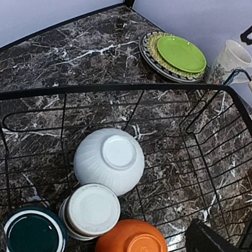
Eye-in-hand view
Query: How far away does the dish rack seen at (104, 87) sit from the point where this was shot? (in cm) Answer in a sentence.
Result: The z-distance from the camera to the dish rack seen at (104, 87) is 29.7 centimetres.
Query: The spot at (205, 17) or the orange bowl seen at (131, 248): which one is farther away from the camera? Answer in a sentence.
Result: Out of the spot at (205, 17) and the orange bowl seen at (131, 248), the one further from the camera is the spot at (205, 17).
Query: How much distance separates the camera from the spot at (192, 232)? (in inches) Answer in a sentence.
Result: The spot at (192, 232) has a depth from the camera of 3.6 inches.
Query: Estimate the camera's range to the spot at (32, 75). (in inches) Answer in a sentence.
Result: In this image, the depth of the spot at (32, 75) is roughly 17.7 inches.
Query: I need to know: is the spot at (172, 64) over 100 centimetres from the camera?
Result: Nope
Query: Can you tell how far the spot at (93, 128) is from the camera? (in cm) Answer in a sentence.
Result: Looking through the camera, the spot at (93, 128) is about 43.4 centimetres away.
